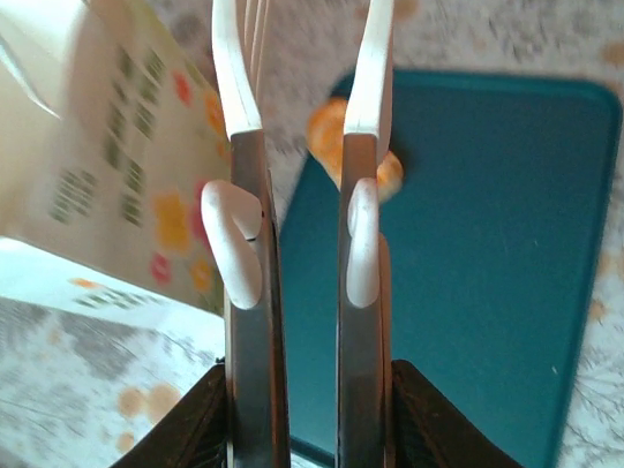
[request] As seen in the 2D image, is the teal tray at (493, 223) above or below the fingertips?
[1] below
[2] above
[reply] 2
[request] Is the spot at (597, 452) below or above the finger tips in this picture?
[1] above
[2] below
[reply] 2
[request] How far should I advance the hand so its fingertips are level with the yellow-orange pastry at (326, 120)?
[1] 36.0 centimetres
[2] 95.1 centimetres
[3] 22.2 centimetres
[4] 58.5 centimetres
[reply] 1
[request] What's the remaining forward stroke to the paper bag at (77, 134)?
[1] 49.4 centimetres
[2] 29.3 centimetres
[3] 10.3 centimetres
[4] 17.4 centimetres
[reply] 4
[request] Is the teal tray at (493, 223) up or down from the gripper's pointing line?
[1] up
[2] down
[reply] 2
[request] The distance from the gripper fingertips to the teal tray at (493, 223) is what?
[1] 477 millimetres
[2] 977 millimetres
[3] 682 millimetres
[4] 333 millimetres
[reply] 4
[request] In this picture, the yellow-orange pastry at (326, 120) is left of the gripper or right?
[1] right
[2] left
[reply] 1
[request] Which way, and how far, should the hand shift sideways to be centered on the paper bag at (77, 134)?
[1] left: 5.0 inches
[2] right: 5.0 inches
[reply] 1
